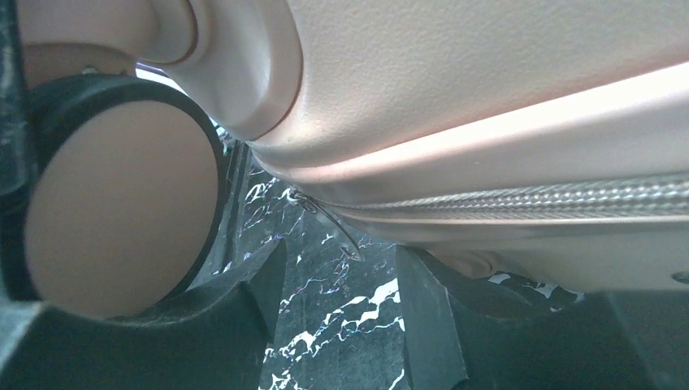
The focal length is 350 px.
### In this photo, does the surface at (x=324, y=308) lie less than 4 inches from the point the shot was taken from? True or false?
false

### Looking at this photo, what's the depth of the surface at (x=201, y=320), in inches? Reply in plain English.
Looking through the camera, the surface at (x=201, y=320) is about 2.5 inches away.

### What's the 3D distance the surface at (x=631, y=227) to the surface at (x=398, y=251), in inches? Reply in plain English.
In the real scene, the surface at (x=631, y=227) and the surface at (x=398, y=251) are separated by 3.1 inches, point to point.

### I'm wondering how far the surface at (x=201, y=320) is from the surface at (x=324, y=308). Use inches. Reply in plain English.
Going straight from the surface at (x=324, y=308) to the surface at (x=201, y=320) covers 7.9 inches.

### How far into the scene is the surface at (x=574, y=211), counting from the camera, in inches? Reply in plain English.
The camera is separated from the surface at (x=574, y=211) by 2.9 inches.

